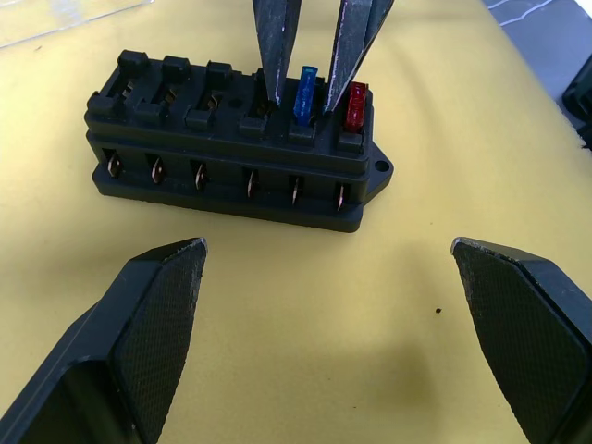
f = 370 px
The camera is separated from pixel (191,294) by 8.7 cm.
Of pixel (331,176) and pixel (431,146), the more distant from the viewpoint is pixel (431,146).
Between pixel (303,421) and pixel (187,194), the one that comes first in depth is pixel (303,421).
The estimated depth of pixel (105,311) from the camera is 6.2 cm.
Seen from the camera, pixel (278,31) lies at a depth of 10.7 cm.
